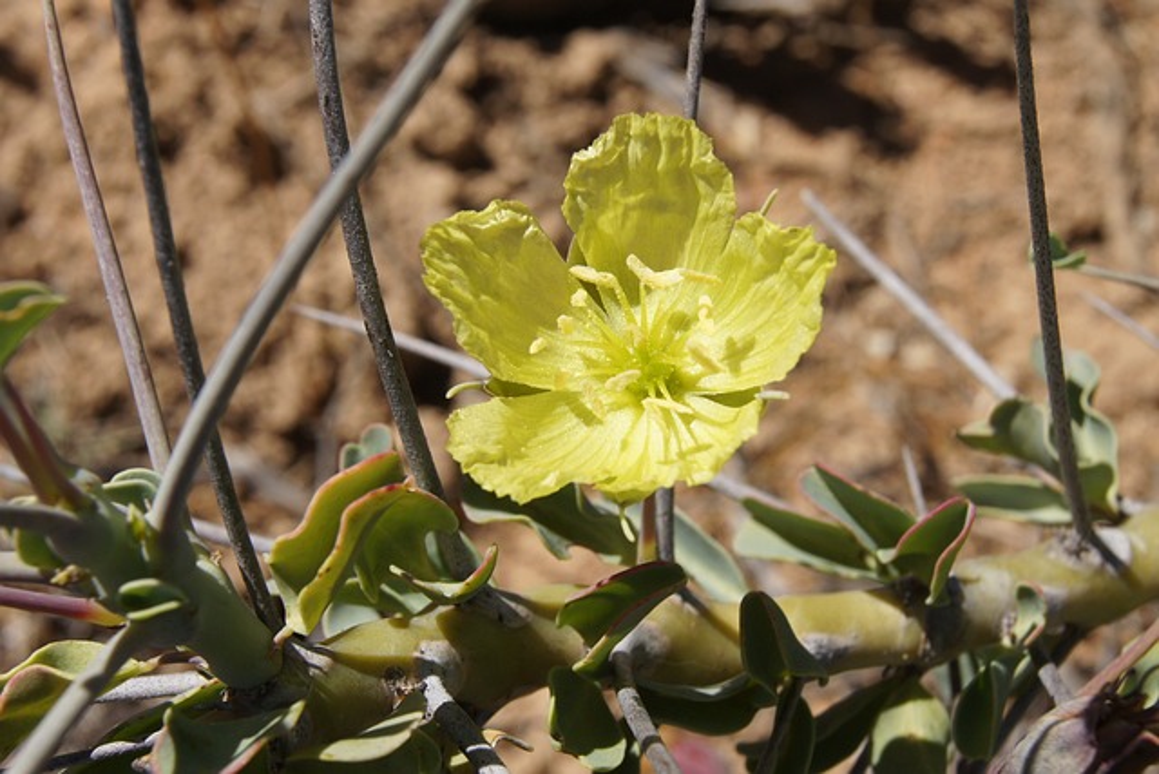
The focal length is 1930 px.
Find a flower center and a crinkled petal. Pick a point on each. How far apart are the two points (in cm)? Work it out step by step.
Flower center: pixel (634, 339), depth: about 18.7 cm
Crinkled petal: pixel (596, 443), depth: about 17.5 cm
Difference in the image plane: about 1.0 cm
Depth difference = 18.7 - 17.5 = 1.2 cm
Distance = sqrt(difference in the image plane^2 + depth difference^2) = sqrt(1.0^2 + 1.2^2) = 1.6 cm
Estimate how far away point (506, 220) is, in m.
0.174
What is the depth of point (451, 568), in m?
0.164
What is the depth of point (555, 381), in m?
0.176
